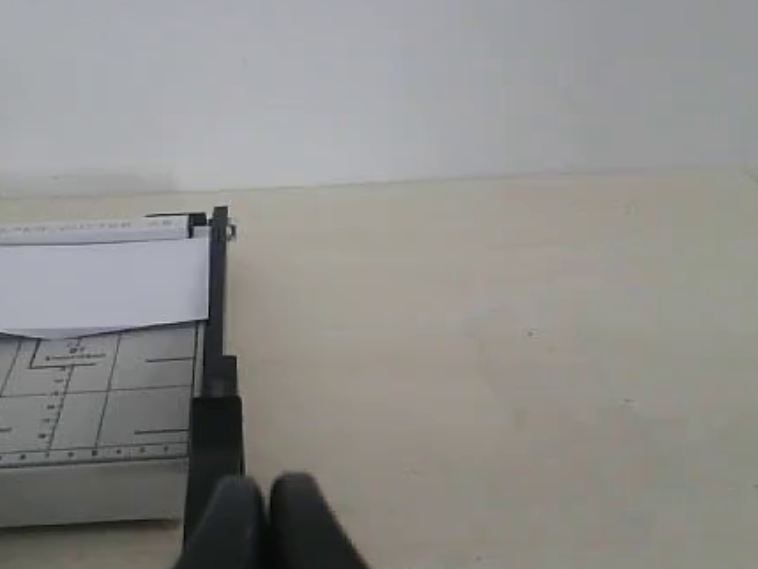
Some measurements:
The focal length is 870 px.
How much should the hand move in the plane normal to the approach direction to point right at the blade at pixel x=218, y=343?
left 21mm, down 99mm
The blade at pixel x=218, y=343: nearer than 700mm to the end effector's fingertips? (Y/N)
Y
